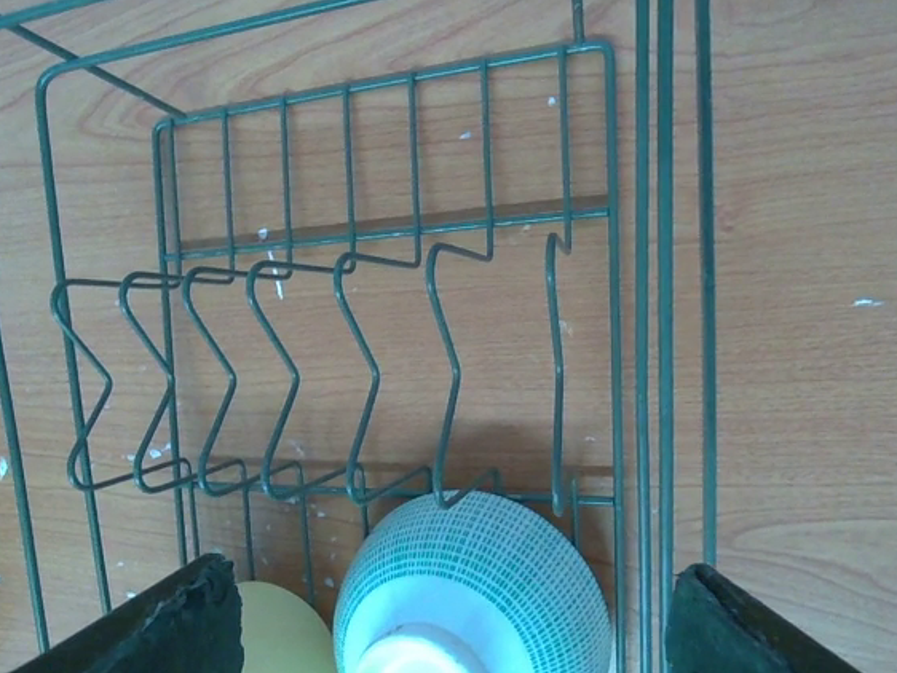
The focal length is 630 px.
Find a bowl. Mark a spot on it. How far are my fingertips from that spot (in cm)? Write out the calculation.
Where the fingertips would meet: pixel (457, 582), depth ≈ 9.6 cm
Bowl: pixel (474, 627), depth ≈ 20.5 cm
Forward = object depth − fingertip depth = 20.5 − 9.6 = 10.9 cm
Right of the fingertips ≈ 0.7 cm
Down from the fingertips ≈ 5.2 cm
Distance = √(forward² + right² + down²) = √(10.9² + 0.7² + 5.2²) = 12.1 cm
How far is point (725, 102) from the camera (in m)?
0.22
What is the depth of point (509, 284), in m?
0.25
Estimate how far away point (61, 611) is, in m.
0.36
